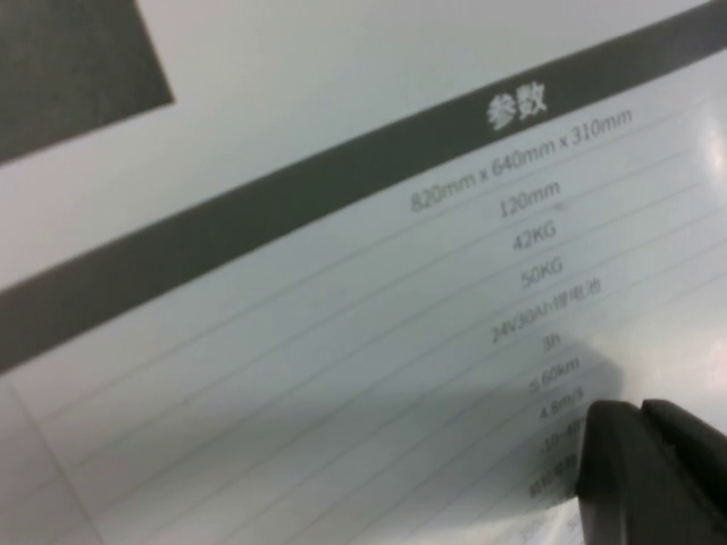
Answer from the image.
estimated depth of the printed table seen at 284,284: 9cm
camera depth of point 370,44: 9cm
nearer of point 586,28 and point 290,69: point 290,69
more distant of point 658,439 / point 570,360: point 570,360
point 145,365 z distance from camera: 9cm
depth to point 506,111: 10cm
est. distance point 145,365 to the printed table seen at 284,284: 2cm
